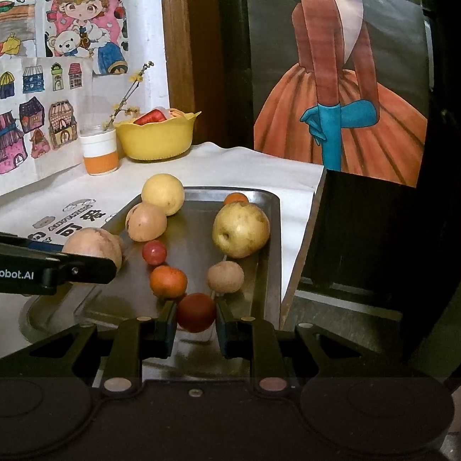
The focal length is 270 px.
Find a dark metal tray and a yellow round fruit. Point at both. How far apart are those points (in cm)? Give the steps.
Dark metal tray: at (128, 296), depth ~ 21.9 cm
Yellow round fruit: at (164, 191), depth ~ 31.8 cm
Gap across the image ~ 11.1 cm
Depth gap = 31.8 - 21.9 = 9.9 cm
Straight-line distance = sqrt(gap across the image**2 + depth gap**2) = sqrt(11.1**2 + 9.9**2) = 14.9 cm
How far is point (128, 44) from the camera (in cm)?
54.8
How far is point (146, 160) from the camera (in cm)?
58.6
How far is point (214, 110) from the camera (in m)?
0.75
